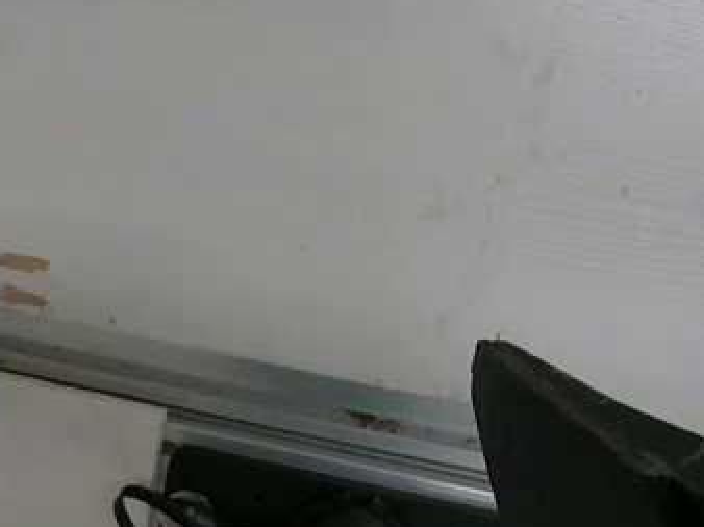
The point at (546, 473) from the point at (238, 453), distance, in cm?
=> 32.8 centimeters
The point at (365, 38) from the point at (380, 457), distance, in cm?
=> 20.8 centimeters
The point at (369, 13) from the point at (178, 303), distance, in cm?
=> 16.8 centimeters
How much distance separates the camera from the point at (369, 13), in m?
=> 0.380 meters
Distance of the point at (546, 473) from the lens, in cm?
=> 11.2 centimeters
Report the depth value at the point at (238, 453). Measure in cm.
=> 42.0 centimeters
